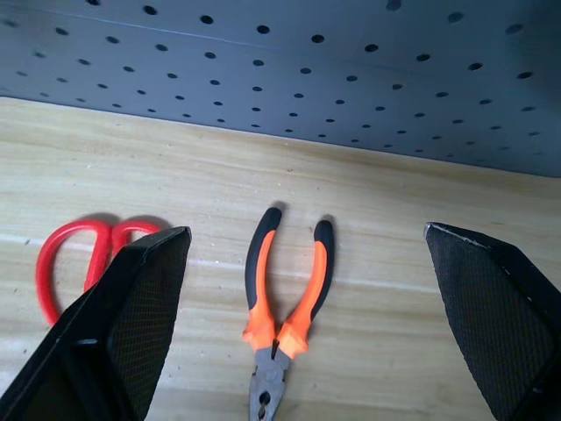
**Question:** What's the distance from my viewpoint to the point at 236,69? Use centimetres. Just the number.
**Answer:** 17.7

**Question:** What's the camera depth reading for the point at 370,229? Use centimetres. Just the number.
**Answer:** 24.8

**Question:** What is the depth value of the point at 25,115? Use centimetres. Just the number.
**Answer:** 24.4

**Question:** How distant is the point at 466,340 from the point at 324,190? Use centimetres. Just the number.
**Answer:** 17.5

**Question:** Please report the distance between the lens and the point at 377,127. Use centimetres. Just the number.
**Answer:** 22.1

